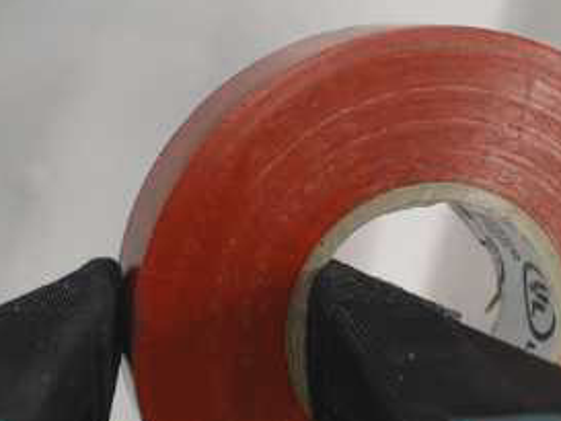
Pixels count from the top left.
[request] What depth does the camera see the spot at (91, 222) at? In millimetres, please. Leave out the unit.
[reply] 225
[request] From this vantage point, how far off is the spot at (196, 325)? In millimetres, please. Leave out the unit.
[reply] 139
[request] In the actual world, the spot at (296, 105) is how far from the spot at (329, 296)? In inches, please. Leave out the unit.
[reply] 0.9
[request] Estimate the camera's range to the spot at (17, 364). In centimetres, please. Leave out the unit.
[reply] 11.8
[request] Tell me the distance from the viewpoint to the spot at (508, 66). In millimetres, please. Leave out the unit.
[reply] 141
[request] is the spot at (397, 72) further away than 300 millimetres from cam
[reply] no
